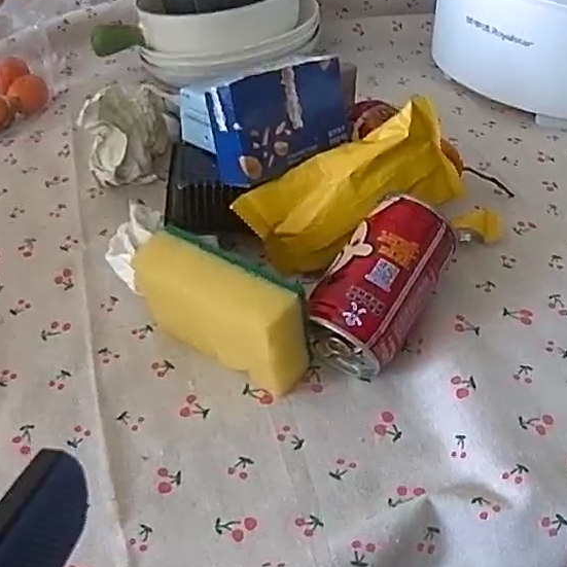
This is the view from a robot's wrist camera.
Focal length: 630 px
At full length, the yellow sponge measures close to 0.099 meters.
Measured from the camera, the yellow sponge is 0.281 meters away.
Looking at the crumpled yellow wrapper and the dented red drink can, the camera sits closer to the dented red drink can.
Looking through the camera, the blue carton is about 0.339 meters away.
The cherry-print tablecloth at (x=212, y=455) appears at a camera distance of 0.287 meters.
